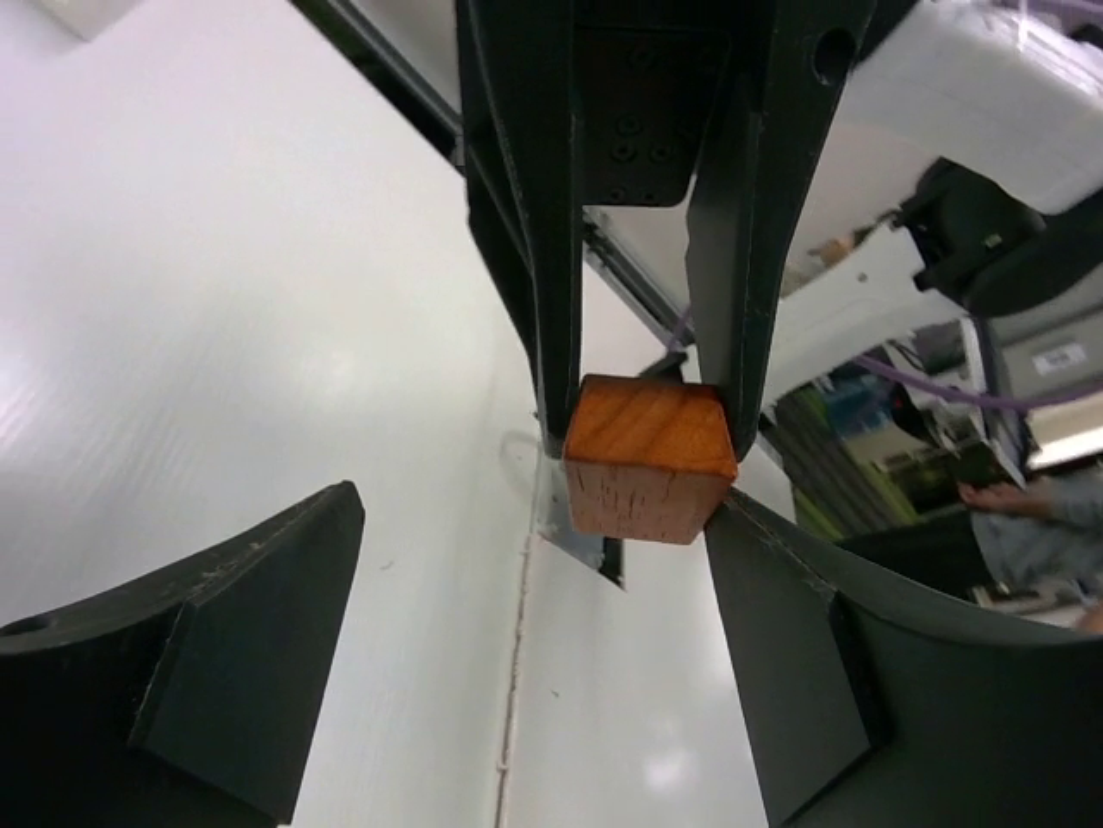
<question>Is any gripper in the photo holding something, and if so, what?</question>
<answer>Yes, the black gripper fingers reaching down from the top are holding a small wooden block, and the right jaw at the bottom edge seems to be touching or nearly touching it.</answer>
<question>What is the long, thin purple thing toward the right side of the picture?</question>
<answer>It looks like a purple cable or cord.</answer>
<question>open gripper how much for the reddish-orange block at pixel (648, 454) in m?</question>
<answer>0.030</answer>
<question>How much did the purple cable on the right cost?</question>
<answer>I can't tell the purple cable's price from a photo.</answer>
